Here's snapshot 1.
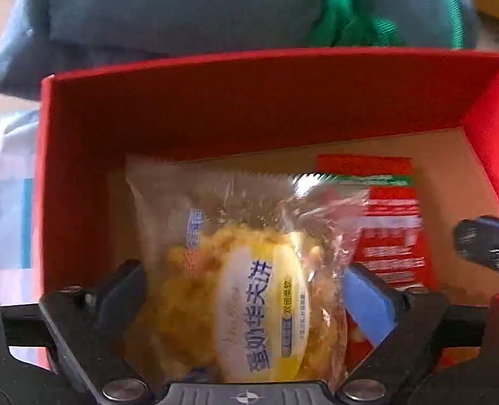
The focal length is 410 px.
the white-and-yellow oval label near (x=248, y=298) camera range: 16.4 centimetres
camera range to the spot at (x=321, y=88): 21.1 centimetres
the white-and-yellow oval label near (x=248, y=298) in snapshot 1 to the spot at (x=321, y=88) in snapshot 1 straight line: 11.8 centimetres
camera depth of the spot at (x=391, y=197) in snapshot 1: 22.5 centimetres
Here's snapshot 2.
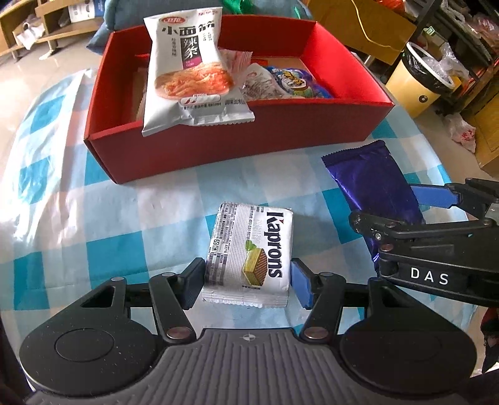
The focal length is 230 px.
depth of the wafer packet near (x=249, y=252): 15.0 centimetres
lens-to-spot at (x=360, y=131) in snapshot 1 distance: 24.9 centimetres
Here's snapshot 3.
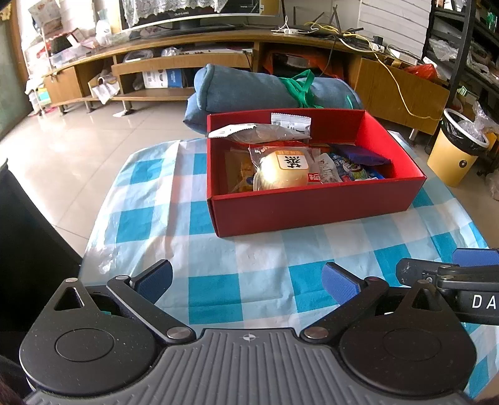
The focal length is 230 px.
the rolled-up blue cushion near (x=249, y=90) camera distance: 38.3 centimetres
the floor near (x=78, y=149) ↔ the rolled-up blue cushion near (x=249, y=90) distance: 100.5 centimetres
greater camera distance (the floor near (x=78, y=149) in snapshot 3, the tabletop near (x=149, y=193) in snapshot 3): the floor
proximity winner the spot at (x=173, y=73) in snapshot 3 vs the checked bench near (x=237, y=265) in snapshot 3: the checked bench near (x=237, y=265) in snapshot 3
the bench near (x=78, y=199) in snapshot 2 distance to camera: 17.8 centimetres
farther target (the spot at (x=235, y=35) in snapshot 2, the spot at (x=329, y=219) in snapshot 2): the spot at (x=235, y=35) in snapshot 2
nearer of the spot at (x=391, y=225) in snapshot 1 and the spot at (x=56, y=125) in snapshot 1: the spot at (x=56, y=125) in snapshot 1
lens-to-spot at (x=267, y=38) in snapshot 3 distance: 70.6 centimetres
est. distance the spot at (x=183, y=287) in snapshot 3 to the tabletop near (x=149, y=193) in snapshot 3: 16.2 centimetres
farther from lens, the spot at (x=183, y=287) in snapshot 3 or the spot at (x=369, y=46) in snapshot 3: the spot at (x=369, y=46) in snapshot 3
